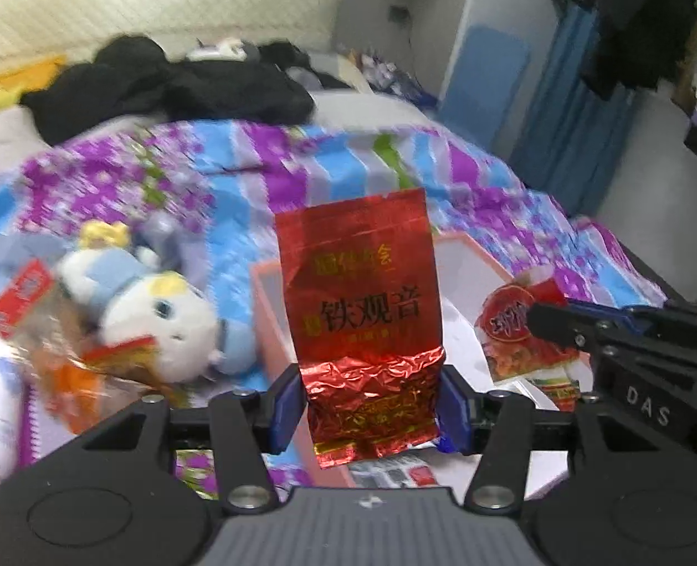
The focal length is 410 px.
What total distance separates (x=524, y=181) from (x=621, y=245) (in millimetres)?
726

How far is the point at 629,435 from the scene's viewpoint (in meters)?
0.073

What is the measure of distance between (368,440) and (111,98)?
882mm

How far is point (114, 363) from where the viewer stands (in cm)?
35.9

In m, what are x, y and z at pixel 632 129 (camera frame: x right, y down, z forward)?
(1.540, -0.840, 1.760)

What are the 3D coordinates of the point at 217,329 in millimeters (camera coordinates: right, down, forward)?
(-141, 50, 428)

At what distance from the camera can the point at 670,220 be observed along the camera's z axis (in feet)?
5.557

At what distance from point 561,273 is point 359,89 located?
1115mm

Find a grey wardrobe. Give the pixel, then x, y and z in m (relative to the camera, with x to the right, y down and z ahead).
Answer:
[429,13], at (0.385, -1.339, 1.716)

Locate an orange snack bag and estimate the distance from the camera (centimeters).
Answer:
(69, 368), 33.0 centimeters

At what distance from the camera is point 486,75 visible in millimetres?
1568

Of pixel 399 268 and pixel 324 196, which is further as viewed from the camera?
pixel 324 196

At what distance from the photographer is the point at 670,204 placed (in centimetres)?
167.7

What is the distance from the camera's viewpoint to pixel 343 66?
154.5cm

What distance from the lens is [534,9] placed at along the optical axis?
1642 millimetres

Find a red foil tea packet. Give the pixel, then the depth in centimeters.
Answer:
[365,312], 14.0 centimeters

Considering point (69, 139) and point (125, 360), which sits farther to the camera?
point (69, 139)

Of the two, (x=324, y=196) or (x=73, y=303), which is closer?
(x=73, y=303)

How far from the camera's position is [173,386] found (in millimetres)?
402

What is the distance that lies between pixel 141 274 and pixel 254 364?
16.8 centimetres
